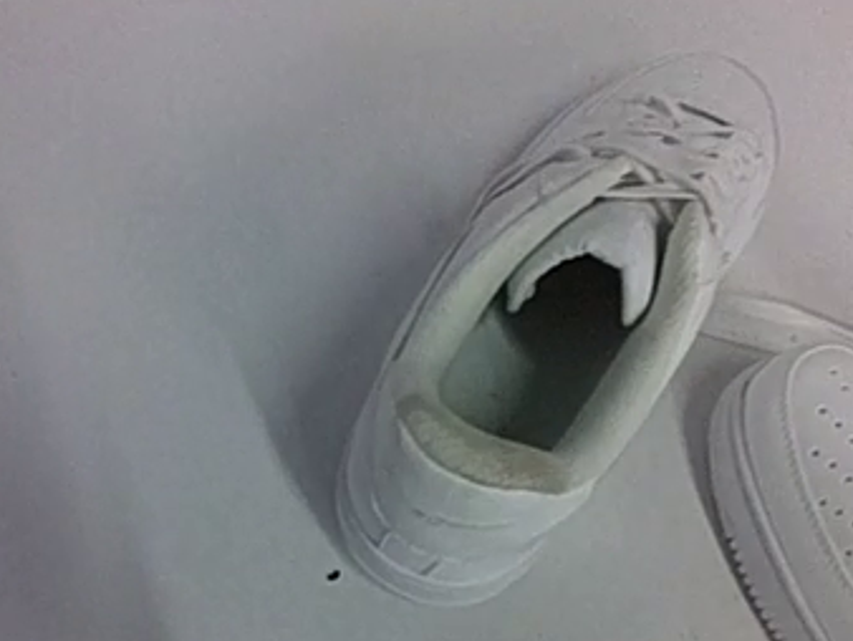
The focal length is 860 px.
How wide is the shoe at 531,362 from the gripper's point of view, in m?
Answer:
I'd put it at 0.073 m.
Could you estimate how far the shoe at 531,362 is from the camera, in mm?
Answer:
Somewhere near 248 mm.
